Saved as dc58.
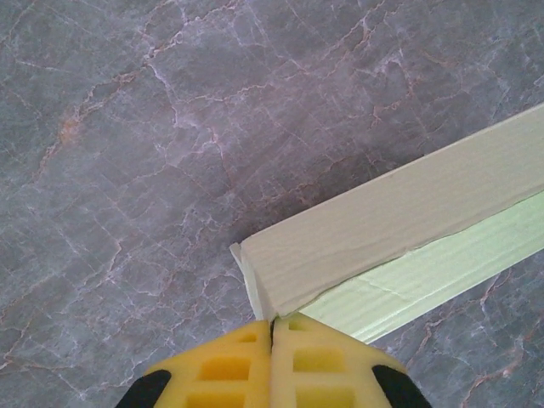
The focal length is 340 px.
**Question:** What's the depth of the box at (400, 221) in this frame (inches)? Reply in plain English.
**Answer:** The depth is 4.1 inches.

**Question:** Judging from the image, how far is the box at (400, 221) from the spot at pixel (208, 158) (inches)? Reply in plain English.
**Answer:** ~5.4 inches

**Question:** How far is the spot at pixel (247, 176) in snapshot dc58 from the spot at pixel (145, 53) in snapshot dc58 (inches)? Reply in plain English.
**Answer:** That's roughly 3.8 inches.

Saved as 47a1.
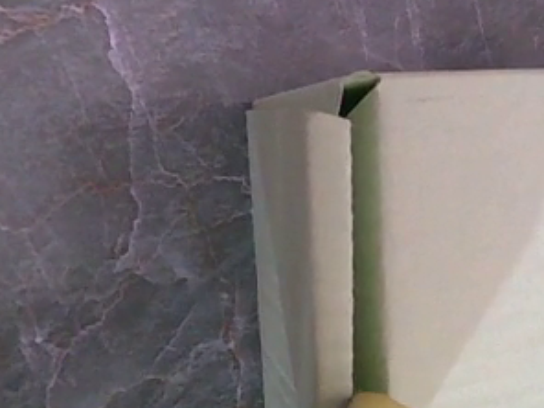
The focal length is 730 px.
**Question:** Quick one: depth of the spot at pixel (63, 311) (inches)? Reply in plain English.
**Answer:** 4.2 inches.

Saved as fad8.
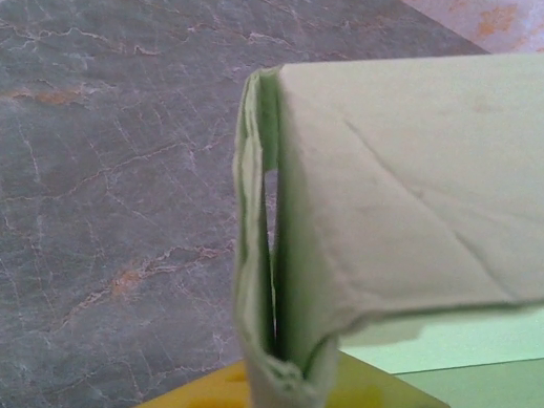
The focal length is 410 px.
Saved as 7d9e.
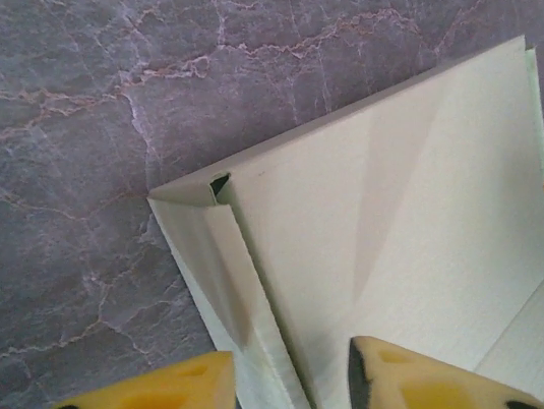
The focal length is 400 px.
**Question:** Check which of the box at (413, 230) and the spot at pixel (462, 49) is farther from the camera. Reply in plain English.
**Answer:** The spot at pixel (462, 49).

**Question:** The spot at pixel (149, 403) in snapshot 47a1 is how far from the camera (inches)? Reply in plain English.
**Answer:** 4.6 inches.

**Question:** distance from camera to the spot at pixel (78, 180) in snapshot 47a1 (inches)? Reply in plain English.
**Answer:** Somewhere near 4.2 inches.

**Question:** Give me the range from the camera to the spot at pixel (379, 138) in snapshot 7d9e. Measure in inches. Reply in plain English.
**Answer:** Around 4.1 inches.

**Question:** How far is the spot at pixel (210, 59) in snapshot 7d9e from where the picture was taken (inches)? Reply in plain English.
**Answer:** I'd say 4.7 inches.

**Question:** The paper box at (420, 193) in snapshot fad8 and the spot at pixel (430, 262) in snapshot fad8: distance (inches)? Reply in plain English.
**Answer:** Close to 0.6 inches.

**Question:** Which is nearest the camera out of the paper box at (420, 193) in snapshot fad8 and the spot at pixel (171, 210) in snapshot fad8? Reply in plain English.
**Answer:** I'd say the paper box at (420, 193) in snapshot fad8.

